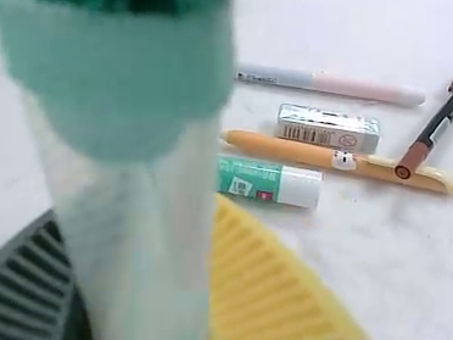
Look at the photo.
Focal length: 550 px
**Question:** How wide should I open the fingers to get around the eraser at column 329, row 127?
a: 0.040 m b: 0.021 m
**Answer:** b

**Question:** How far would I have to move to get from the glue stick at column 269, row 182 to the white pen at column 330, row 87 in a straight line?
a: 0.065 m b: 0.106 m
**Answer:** b

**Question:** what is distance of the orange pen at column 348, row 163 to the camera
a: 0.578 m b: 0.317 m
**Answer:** b

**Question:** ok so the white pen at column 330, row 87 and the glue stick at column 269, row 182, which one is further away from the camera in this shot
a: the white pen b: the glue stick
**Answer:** a

